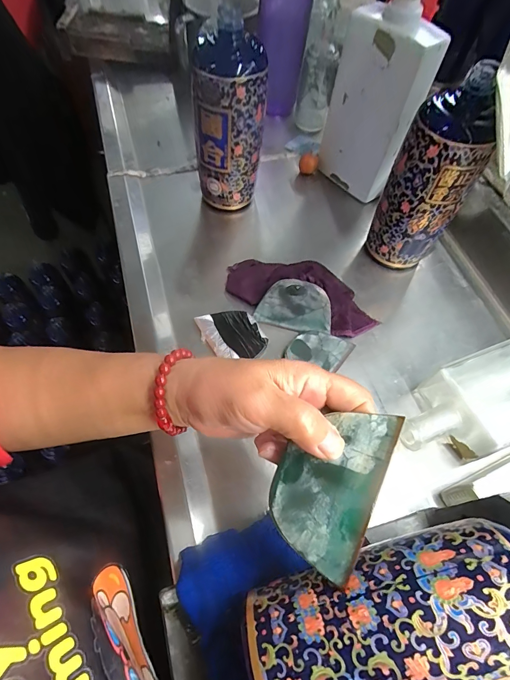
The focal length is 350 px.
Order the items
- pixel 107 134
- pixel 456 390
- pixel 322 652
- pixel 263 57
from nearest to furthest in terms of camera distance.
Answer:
pixel 322 652 < pixel 456 390 < pixel 263 57 < pixel 107 134

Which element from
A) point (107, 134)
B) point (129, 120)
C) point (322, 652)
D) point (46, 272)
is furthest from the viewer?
point (46, 272)

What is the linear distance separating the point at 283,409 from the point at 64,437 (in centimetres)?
19.1

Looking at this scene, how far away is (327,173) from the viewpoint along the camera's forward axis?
1.889 feet

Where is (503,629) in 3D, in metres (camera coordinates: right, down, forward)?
(0.115, 0.136, 0.147)

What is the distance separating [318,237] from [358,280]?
94 millimetres

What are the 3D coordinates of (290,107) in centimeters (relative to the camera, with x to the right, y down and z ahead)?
(5.6, -37.8, 66.8)

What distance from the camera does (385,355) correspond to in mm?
406

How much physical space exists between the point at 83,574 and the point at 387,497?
26.9cm

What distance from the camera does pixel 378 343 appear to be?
41.4 cm

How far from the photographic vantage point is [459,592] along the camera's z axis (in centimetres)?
15.9

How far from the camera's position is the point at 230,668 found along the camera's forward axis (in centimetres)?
18.9

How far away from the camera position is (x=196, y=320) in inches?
15.80

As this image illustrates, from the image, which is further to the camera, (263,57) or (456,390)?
(263,57)

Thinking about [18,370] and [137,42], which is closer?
[18,370]

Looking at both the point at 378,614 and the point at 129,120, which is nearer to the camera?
the point at 378,614

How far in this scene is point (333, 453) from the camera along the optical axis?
19.3 cm

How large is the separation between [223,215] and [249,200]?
4.1 cm

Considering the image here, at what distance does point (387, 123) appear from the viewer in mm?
479

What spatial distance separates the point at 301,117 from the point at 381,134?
0.231 meters

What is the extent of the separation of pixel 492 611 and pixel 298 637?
9.3 cm

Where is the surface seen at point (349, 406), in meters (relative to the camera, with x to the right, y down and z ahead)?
(0.057, 0.044, 0.211)

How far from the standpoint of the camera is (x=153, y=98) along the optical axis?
0.685 m
